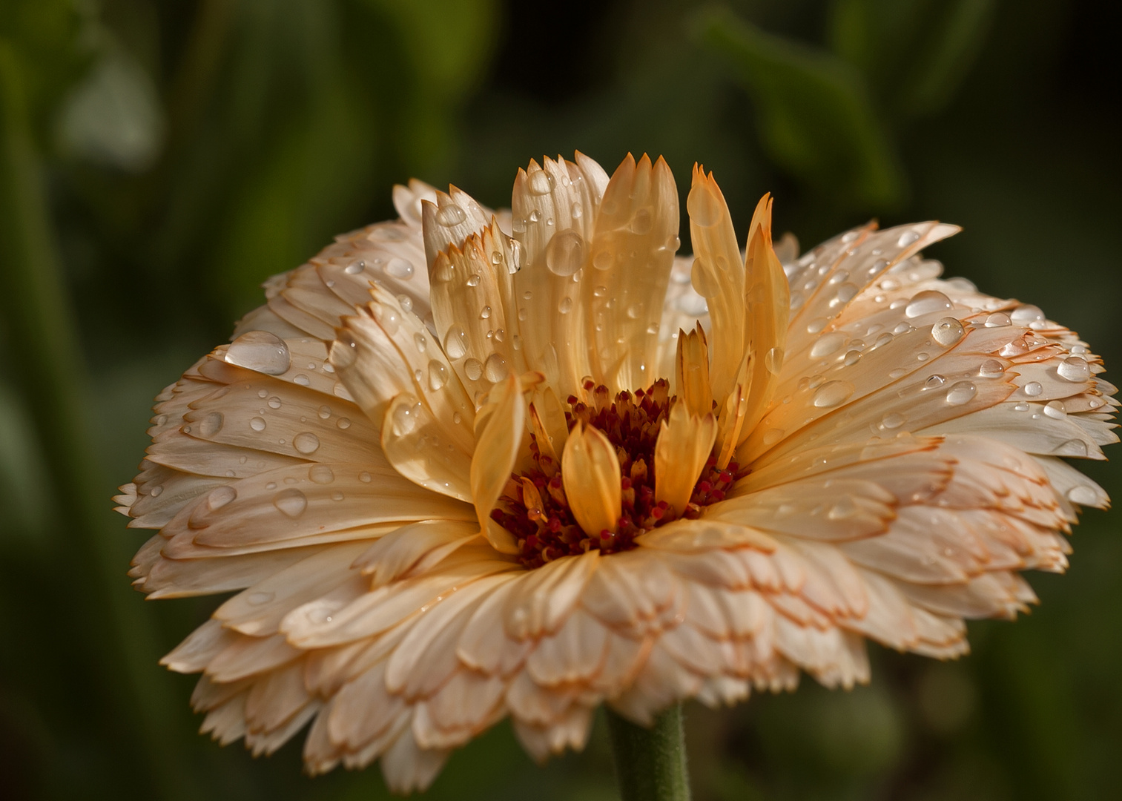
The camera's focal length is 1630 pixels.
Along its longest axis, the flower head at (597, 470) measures 63 millimetres.
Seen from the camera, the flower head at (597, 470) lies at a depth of 101 millimetres.
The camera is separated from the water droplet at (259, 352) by 110 millimetres.
